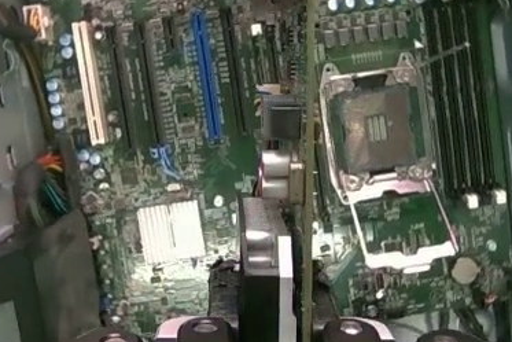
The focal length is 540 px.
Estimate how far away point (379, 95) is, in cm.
38.8
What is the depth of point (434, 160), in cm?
39.3
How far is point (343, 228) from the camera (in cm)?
39.5
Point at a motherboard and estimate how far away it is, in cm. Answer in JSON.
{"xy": [164, 63], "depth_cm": 38.6}
